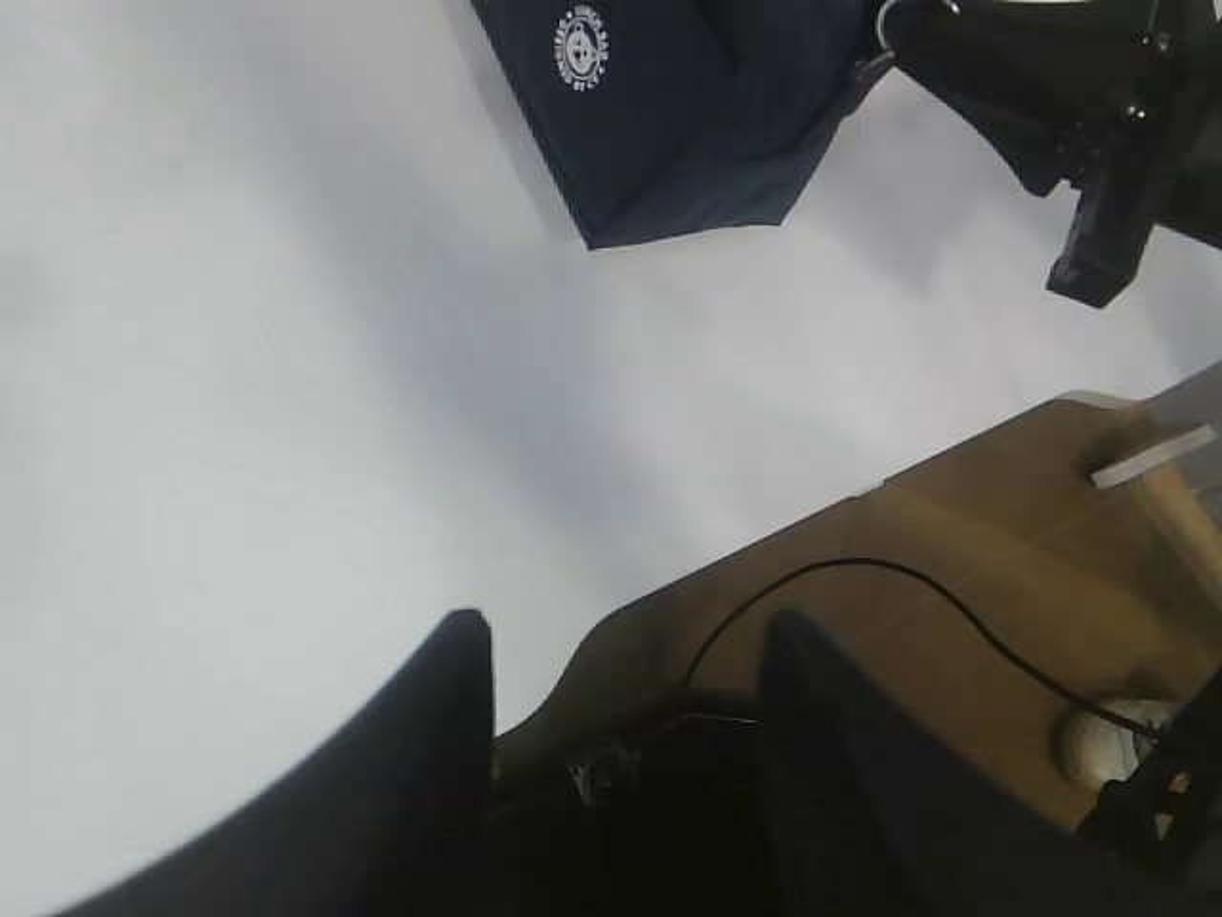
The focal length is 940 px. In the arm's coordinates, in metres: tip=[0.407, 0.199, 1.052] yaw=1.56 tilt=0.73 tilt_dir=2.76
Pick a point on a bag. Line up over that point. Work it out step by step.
Bag: at (684, 115)
Going straight down, the gripper lands at: (385, 702)
Gap right in the picture ~ 0.089 m
Gap up in the picture ~ 0.234 m
Picture right, in the arm's axes = (cos(yaw), sin(yaw)) = (cos(1.56), sin(1.56)) = (0.011, 1.000)
Picture up, in the arm's axes = (-sin(yaw), cos(yaw)) = (-1.000, 0.011)
Move = gap right * picture right + gap up * picture up = 0.089 * (0.011, 1.000) + 0.234 * (-1.000, 0.011) = (-0.233, 0.092) m
Target = tip + move = (0.407, 0.199) + (-0.233, 0.092) = (0.174, 0.291) m
Distance to move = sqrt((-0.233)**2 + 0.092**2) = 0.251 m
Lined up before moving (within 0.02 m)? 0.251 >= 0.02, so no
